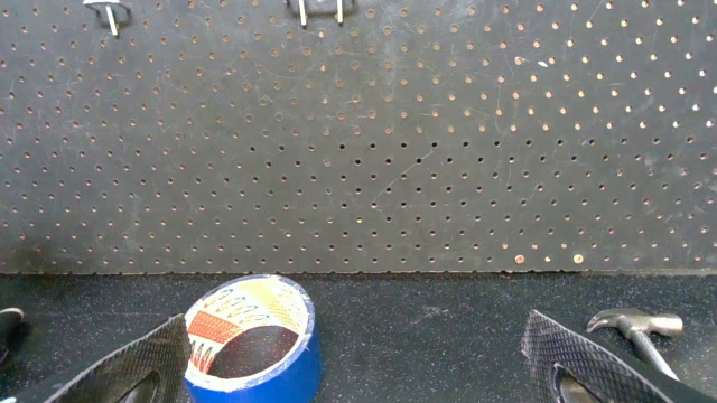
Does the claw lie to the left of the blue tape roll at 287,382 here? Write 1 for yes and 0 for no.
Answer: 0
Horizontal direction for moving the blue tape roll at 287,382 to the hammer at 635,324? (left/right)
Answer: right
do the fingertips undershoot the hammer at 635,324 when the gripper goes 6 cm forward? Write 1 for yes and 0 for no.
Answer: 1
